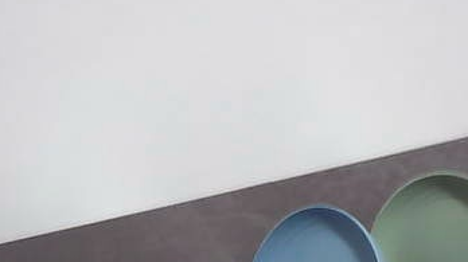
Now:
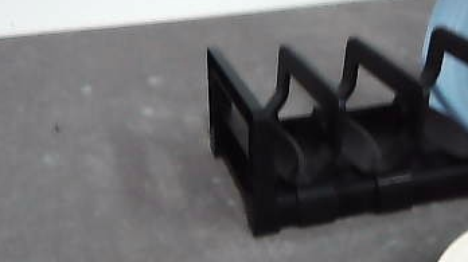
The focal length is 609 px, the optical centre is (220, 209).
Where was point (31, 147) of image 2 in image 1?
out of view
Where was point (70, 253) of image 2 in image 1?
out of view
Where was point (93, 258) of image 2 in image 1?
out of view
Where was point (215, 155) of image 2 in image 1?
out of view
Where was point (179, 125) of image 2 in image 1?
out of view
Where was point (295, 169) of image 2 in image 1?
out of view
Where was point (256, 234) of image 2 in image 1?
out of view
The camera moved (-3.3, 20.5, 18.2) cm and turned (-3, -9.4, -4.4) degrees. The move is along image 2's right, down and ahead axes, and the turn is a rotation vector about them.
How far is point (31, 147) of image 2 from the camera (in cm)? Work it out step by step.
Match in image 1: out of view, so can't triangulate
Depth by eye ~ 47.3 cm
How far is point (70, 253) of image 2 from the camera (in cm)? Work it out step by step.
Match in image 1: out of view, so can't triangulate
Depth by eye ~ 35.5 cm
